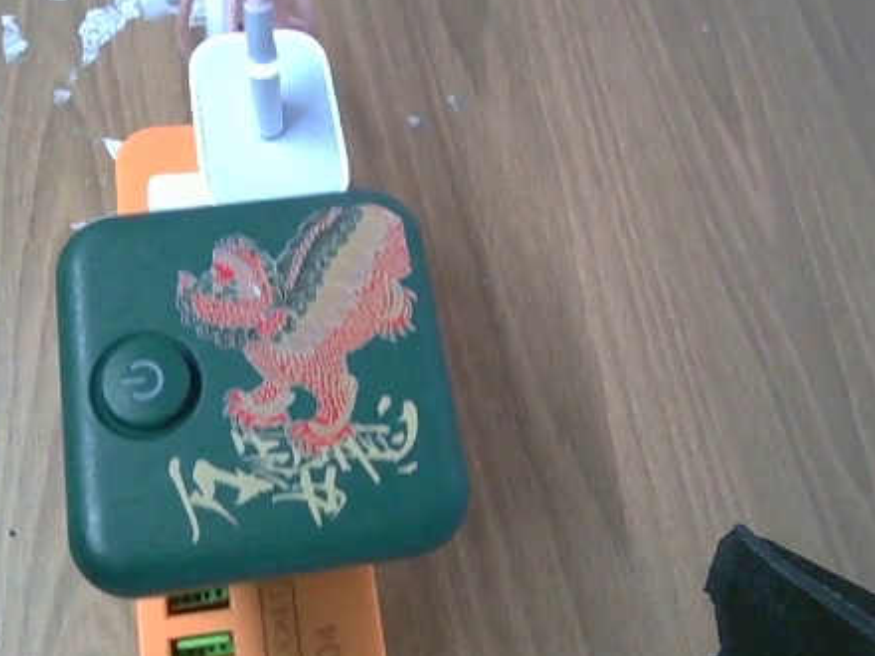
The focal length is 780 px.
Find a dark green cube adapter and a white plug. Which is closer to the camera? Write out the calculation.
Dark green cube adapter: pixel (257, 408), depth ≈ 11.0 cm
White plug: pixel (245, 167), depth ≈ 14.3 cm
Compare the depths: 11.0 < 14.3
Closer: dark green cube adapter
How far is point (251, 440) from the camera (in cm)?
10.8
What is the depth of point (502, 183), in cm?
23.1
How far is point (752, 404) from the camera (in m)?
0.213
